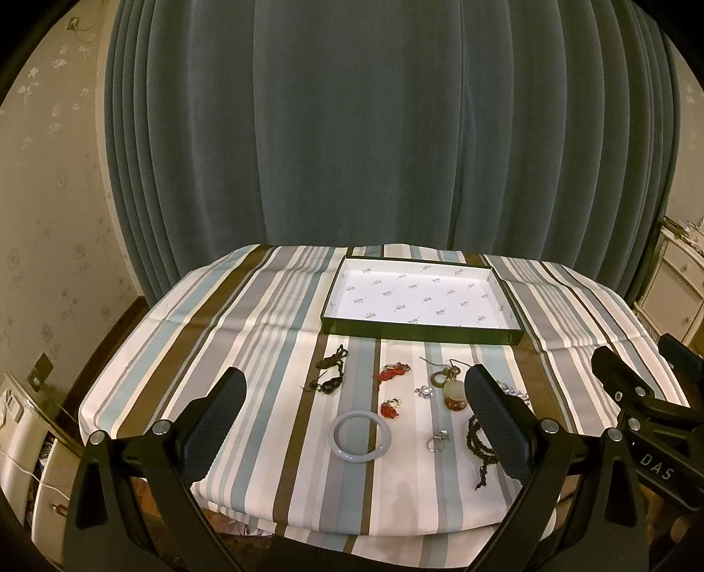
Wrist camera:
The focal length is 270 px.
the spot at column 438, row 452 depth value = 0.257 m
distance between the spot at column 471, row 142 and the spot at column 312, row 450 = 0.892 m
depth at the spot at column 170, row 148 = 0.696 m
